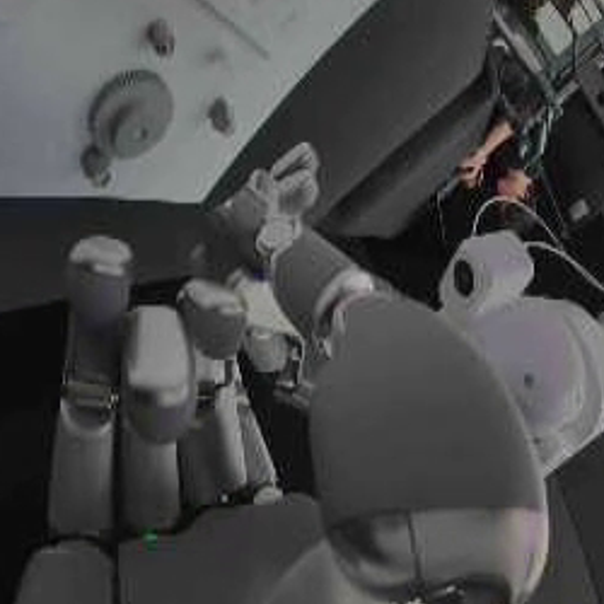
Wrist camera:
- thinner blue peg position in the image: not in this picture
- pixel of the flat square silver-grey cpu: no flat square silver-grey cpu in this image
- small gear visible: true
